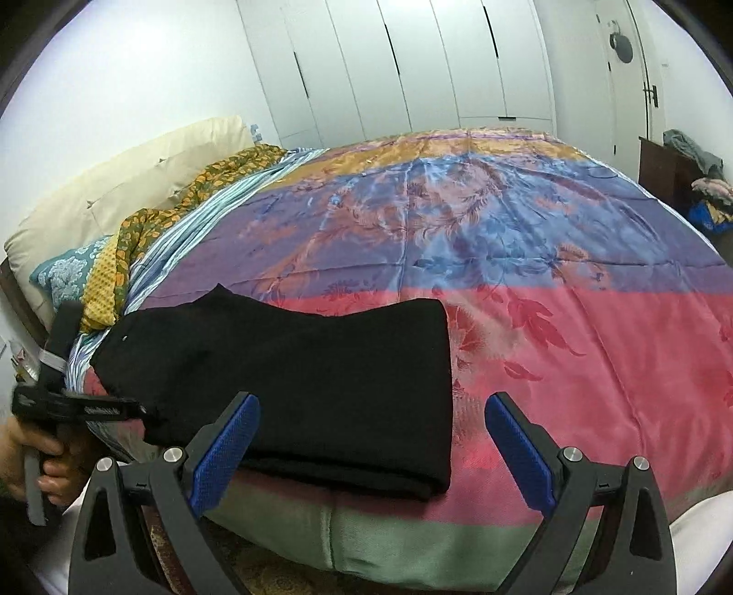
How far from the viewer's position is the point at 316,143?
2.124 m

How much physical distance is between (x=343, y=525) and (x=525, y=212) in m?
0.494

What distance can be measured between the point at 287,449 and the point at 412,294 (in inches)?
8.67

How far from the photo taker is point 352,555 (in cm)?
13.4

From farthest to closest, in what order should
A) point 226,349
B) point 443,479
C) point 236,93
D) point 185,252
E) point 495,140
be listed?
1. point 236,93
2. point 495,140
3. point 185,252
4. point 226,349
5. point 443,479

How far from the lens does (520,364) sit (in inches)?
8.23

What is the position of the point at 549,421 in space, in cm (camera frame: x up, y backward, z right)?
(-7.7, -16.1, 12.8)

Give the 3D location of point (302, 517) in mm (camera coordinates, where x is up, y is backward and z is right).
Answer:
(-138, -151, -46)

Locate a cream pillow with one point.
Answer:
(119, 183)

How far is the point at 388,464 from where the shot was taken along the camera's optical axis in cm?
14.8

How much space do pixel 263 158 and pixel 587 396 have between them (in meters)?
1.668

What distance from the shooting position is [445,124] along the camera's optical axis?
179.4cm

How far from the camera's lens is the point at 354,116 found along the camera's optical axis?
74.52 inches

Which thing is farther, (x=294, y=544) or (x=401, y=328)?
(x=401, y=328)

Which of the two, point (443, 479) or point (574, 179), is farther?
point (574, 179)

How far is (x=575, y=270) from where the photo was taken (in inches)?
10.94

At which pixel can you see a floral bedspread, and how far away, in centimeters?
(527, 256), 32.3 centimeters

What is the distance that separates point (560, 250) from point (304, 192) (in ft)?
2.404

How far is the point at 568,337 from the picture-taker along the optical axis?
0.702 ft
